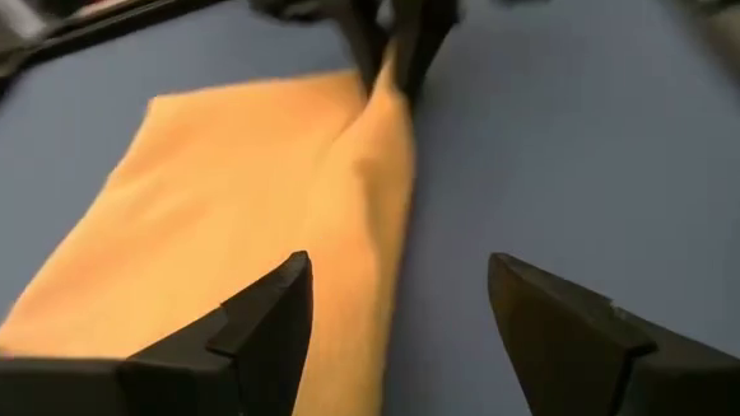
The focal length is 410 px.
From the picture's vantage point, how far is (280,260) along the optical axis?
0.731 ft

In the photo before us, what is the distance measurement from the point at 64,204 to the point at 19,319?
12.1cm

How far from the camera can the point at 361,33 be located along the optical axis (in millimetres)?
256

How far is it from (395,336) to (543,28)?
0.780ft

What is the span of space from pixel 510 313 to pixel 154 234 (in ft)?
0.776

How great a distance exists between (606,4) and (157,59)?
1.445 feet

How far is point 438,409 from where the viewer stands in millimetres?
162

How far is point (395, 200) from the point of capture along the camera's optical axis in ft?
0.725

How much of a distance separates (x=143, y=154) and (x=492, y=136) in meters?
0.249

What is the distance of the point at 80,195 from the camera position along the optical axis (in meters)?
0.334

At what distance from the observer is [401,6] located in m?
0.241

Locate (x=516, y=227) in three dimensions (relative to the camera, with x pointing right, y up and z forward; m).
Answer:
(0.071, -0.009, 0.201)

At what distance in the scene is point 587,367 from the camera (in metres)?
0.067

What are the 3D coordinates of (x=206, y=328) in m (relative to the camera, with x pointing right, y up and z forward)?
(-0.026, -0.019, 0.065)

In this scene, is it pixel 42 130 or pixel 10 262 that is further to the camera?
pixel 42 130

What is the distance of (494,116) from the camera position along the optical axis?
25.1cm

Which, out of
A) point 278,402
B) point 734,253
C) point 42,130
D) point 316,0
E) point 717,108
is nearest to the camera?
point 278,402

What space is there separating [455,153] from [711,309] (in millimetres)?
137

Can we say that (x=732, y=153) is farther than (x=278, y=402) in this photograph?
Yes

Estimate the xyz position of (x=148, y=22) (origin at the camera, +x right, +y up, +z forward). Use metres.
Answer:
(-0.290, 0.243, 0.531)

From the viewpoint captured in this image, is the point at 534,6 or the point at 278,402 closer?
the point at 278,402

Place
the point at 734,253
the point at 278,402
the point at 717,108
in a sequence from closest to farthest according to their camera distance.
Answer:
1. the point at 278,402
2. the point at 734,253
3. the point at 717,108

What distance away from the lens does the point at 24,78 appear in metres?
0.561
